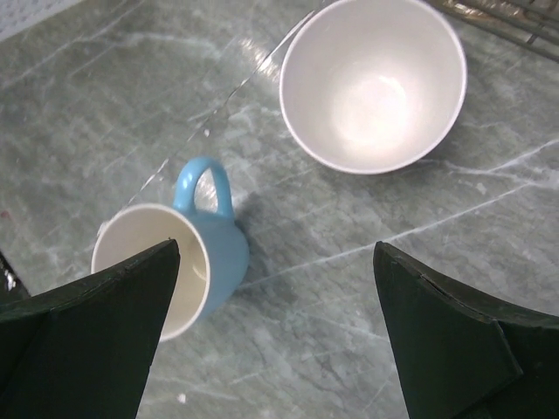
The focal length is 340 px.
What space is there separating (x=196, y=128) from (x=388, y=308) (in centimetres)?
24.5

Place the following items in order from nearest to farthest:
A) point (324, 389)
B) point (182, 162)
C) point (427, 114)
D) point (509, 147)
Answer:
point (427, 114), point (509, 147), point (324, 389), point (182, 162)

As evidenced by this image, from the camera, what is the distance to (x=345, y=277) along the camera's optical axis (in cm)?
28.1

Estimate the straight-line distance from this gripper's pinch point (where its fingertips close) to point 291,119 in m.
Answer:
0.112

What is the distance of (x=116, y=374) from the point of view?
98 mm

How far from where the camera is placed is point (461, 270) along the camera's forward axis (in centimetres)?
26.2

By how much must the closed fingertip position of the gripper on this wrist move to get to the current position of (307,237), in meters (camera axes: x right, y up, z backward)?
(0.023, -0.007, -0.139)

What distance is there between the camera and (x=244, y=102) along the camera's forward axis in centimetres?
30.1

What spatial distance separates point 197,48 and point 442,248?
27.2 cm

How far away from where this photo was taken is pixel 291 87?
0.767ft

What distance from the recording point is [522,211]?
9.93 inches

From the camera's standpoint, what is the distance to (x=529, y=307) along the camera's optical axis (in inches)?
9.88

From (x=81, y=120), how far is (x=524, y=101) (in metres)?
0.391

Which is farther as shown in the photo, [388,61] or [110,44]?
[110,44]

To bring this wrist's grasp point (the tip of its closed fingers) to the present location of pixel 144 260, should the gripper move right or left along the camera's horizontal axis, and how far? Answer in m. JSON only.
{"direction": "left", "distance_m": 0.043}

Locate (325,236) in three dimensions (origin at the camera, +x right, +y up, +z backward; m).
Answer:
(0.033, -0.023, -0.285)

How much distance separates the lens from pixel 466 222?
261 mm

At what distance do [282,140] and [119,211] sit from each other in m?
0.173

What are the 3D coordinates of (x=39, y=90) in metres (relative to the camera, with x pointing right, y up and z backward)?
(-0.255, 0.122, -0.352)

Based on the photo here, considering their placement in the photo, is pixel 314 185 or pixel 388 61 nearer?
pixel 388 61

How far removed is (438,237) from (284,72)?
0.168 m

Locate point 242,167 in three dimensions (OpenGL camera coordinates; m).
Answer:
(-0.038, 0.036, -0.301)

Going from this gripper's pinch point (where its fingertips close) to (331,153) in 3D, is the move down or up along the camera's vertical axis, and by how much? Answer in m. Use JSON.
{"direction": "up", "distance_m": 0.057}

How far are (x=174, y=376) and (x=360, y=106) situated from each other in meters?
0.290

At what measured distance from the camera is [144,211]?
20.9 cm

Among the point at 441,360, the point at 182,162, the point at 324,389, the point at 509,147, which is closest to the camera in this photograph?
the point at 441,360

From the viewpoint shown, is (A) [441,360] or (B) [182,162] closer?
(A) [441,360]
